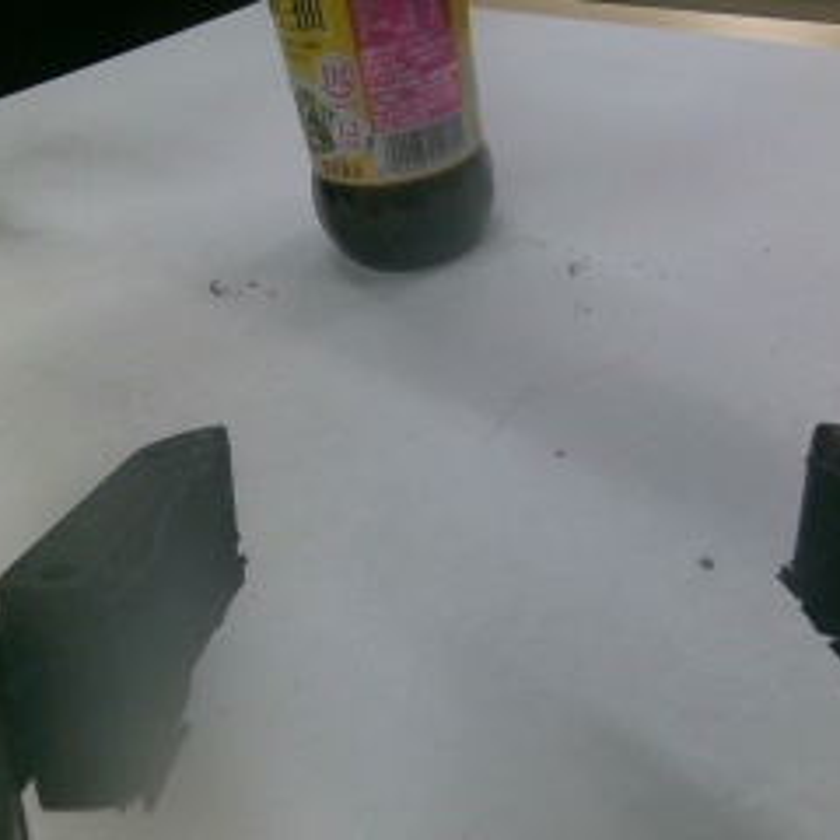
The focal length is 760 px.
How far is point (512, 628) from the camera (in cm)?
15.8
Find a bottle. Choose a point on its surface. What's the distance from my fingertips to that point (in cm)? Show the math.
Where the fingertips would meet: pixel (507, 463), depth ≈ 11.2 cm
Bottle: pixel (379, 54), depth ≈ 21.8 cm
Forward = object depth - fingertip depth = 21.8 - 11.2 = 10.6 cm
Right of the fingertips ≈ -2.8 cm
Down from the fingertips ≈ -11.2 cm
Total distance = √(forward² + right² + down²) = √(10.6² + (-2.8)² + (-11.2)²) = 15.7 cm
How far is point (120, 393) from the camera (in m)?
0.24
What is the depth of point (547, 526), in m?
0.18
